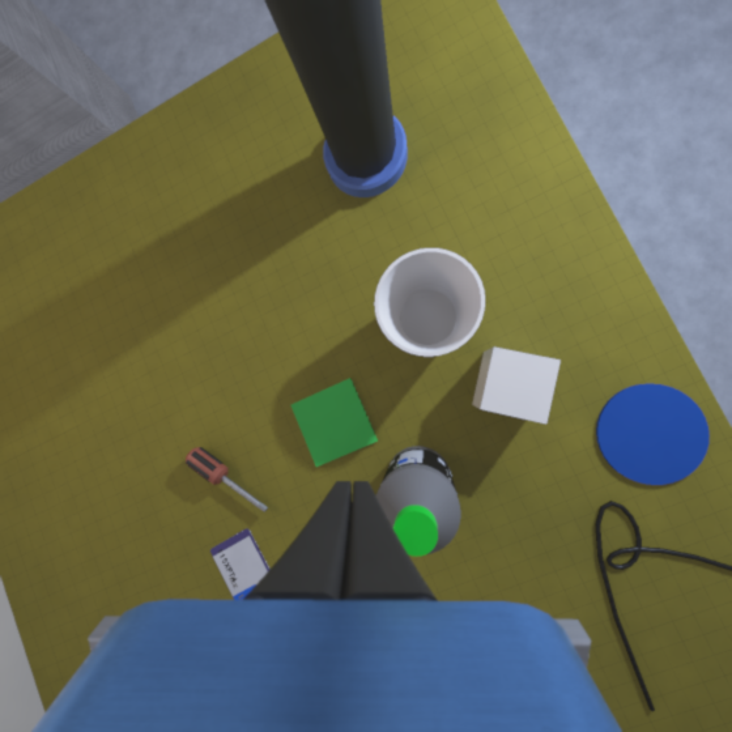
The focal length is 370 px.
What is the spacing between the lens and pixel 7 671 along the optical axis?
1.427ft

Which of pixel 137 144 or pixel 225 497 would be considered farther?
pixel 137 144

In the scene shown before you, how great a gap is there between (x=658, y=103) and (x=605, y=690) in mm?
1305

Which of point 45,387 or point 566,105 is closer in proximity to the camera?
point 45,387

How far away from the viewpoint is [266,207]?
42.9 centimetres

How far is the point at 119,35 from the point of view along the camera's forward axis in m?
1.253

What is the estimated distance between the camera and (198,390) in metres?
0.434

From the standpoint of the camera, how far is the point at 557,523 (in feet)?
1.208

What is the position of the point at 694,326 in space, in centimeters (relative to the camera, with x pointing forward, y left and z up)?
(95.1, -84.3, 10.2)

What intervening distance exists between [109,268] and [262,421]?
274 millimetres

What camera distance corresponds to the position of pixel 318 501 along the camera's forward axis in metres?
0.407

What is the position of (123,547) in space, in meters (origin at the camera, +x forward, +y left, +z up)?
(0.442, 0.289, -0.215)

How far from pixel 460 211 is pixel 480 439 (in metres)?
0.242

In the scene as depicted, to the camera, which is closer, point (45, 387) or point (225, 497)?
point (225, 497)

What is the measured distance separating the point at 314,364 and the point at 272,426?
85mm

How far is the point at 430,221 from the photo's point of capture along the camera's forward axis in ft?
1.308

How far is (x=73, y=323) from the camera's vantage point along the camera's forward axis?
18.25 inches
